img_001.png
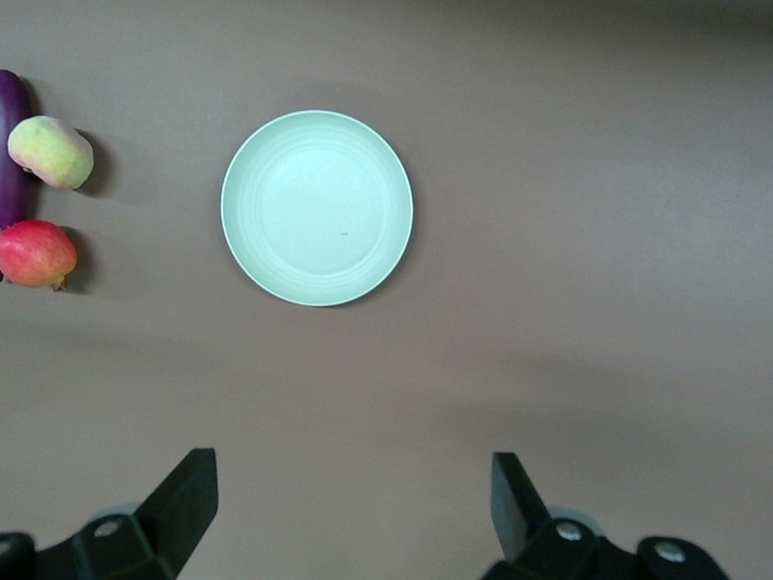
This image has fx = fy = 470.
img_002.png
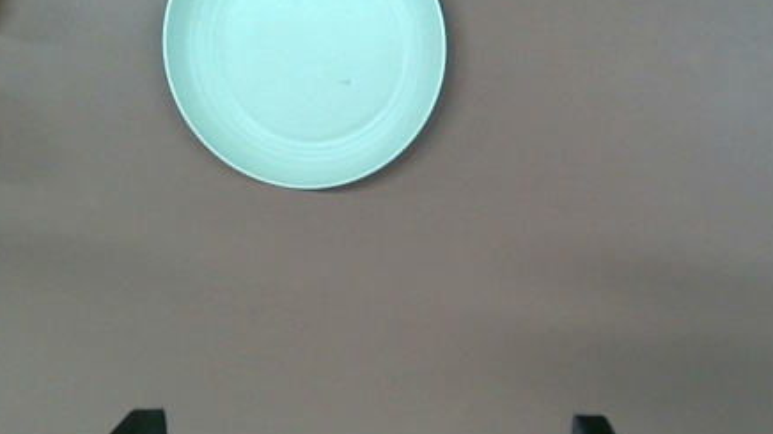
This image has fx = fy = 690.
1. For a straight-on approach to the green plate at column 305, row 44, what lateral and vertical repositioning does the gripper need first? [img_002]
Shift it 80 mm to the left and 123 mm up.
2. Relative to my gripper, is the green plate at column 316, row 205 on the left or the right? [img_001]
Easy: left.
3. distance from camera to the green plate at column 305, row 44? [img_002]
It's about 565 mm away.
